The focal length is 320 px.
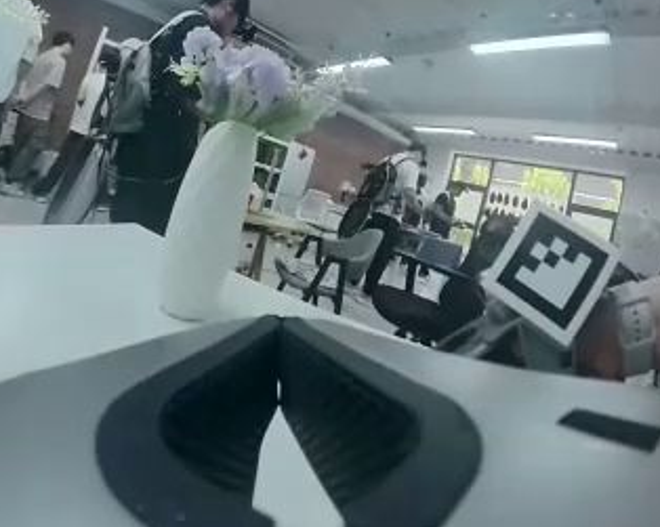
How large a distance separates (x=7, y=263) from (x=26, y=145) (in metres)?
3.24

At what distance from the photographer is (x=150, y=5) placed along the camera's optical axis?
104.21 inches

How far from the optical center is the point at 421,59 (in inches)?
133.78

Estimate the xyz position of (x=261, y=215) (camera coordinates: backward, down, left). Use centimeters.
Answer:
(-154.9, -23.3, 33.7)

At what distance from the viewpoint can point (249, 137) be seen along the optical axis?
0.914 ft

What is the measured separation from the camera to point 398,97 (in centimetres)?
451.5

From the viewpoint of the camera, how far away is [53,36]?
5.895ft

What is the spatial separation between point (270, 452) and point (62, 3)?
455.0 centimetres

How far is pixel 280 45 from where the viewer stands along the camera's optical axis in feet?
11.73

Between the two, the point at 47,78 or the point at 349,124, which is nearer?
the point at 47,78

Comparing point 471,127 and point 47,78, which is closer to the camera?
point 47,78

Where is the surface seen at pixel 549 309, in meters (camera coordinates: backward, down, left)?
(-0.186, 0.034, -0.132)

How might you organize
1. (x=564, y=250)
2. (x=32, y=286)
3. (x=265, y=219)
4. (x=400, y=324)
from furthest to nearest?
(x=400, y=324) → (x=265, y=219) → (x=32, y=286) → (x=564, y=250)

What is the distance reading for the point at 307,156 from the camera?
434.6 centimetres

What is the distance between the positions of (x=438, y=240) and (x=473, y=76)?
7.813 ft

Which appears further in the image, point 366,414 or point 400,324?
point 400,324

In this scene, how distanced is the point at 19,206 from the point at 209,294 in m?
2.98

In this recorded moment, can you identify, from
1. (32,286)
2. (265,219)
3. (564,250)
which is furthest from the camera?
(265,219)

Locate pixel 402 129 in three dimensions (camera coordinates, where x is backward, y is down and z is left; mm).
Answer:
(-4584, -2000, -1173)

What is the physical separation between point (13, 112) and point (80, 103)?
0.79 meters

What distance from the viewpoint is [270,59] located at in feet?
0.81

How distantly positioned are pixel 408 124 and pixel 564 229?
194.16 inches

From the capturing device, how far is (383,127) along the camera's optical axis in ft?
14.83
